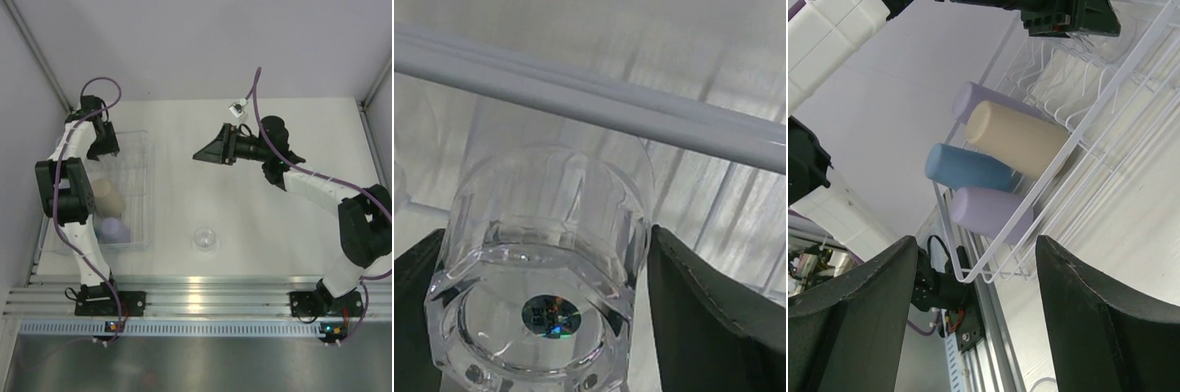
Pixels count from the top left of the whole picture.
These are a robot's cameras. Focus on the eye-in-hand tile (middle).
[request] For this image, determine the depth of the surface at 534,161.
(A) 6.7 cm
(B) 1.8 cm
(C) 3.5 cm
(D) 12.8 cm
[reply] (D)
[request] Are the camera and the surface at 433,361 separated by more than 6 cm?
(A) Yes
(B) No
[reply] (A)
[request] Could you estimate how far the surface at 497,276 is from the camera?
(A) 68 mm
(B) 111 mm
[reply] (B)
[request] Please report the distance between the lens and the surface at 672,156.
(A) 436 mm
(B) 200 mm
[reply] (B)
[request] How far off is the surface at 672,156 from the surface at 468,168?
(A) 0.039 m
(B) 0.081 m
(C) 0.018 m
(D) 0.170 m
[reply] (B)
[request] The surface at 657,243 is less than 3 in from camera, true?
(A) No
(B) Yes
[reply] (A)
